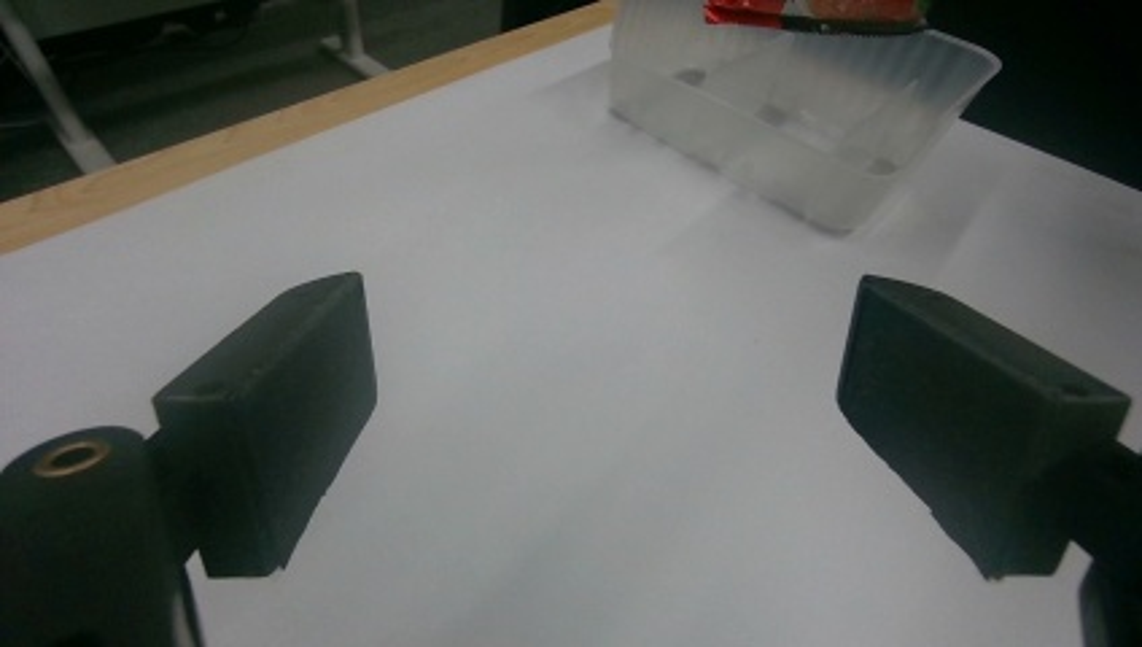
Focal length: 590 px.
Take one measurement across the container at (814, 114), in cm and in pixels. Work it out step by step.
Actual size ≈ 22.2 cm
Edge pixels: (613, 95), (939, 138)
Size in the image = √((939 - 613)² + (138 - 95)²) = 329 px
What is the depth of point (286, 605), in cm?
20.9
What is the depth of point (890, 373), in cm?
8.9
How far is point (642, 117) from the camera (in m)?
0.44
